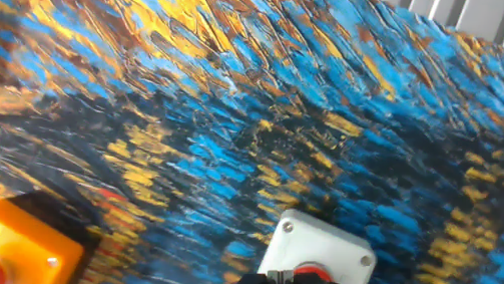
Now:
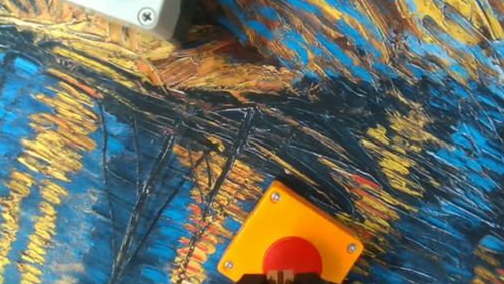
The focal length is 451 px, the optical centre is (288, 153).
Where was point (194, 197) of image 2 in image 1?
out of view
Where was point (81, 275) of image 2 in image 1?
out of view
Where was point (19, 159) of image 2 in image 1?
out of view
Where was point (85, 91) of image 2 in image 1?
out of view
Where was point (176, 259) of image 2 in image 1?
out of view
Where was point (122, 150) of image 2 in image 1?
out of view
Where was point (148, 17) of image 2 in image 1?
out of view
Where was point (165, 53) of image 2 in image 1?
out of view
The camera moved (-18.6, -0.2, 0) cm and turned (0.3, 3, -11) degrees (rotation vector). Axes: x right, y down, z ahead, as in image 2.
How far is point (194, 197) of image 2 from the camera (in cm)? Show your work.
In image 1: out of view, so can't triangulate
Estimated depth ≈ 37.7 cm
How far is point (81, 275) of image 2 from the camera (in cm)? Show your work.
In image 1: out of view, so can't triangulate
Estimated depth ≈ 38.1 cm
